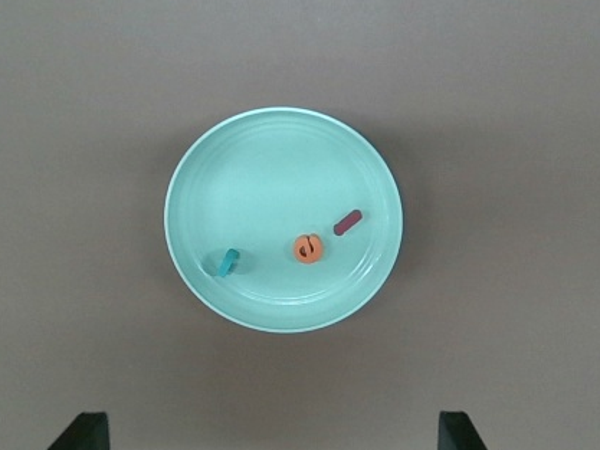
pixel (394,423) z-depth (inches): 21.8
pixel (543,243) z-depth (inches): 19.3
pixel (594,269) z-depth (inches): 19.6
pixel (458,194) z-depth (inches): 18.8
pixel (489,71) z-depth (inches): 17.5
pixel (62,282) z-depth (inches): 20.1
